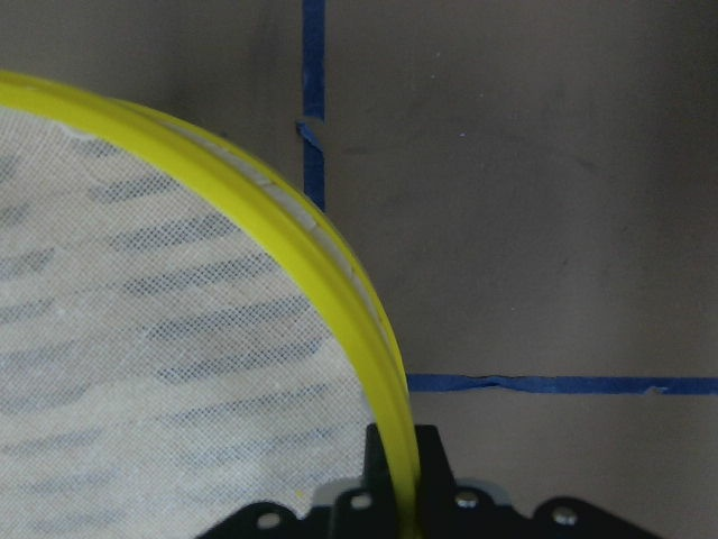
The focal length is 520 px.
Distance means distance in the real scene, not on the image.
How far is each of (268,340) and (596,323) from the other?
0.622 feet

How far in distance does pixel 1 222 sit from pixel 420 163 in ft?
0.563

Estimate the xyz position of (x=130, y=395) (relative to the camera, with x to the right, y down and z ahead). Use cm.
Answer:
(-6.9, 3.8, 15.5)

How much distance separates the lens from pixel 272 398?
15.4cm

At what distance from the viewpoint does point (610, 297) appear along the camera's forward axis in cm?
26.6

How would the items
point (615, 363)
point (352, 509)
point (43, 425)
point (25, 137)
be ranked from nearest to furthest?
point (352, 509)
point (25, 137)
point (43, 425)
point (615, 363)

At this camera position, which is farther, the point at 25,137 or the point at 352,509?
the point at 25,137

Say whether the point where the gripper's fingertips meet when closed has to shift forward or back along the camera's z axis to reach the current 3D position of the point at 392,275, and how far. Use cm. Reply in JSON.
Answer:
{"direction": "forward", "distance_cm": 10.4}

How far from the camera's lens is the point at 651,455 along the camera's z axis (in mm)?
286

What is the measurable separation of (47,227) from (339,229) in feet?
0.456

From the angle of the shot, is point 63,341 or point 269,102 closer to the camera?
point 63,341

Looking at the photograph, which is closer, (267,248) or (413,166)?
(267,248)

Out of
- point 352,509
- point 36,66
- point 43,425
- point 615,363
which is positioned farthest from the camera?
point 615,363

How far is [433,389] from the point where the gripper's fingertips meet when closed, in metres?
0.121

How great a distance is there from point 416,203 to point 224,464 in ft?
0.493

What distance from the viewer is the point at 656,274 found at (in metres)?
0.263

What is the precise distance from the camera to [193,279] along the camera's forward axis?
146mm

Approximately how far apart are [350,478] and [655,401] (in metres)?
0.202

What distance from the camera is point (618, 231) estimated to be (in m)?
0.258

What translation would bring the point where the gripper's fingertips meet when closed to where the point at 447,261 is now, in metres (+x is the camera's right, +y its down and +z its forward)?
(0.031, -0.062, 0.102)

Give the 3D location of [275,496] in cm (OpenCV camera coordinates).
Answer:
(-2.6, 7.0, 16.1)

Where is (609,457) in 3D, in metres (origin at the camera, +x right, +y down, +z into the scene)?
(0.137, 0.104, 0.287)

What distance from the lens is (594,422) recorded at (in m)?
0.282

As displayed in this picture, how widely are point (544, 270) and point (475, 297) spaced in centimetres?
3.7

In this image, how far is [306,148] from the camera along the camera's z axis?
25.0cm

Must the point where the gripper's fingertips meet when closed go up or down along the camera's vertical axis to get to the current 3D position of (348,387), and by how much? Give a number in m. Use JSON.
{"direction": "up", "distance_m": 0.023}

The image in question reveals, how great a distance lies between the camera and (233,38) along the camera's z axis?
23.9 centimetres
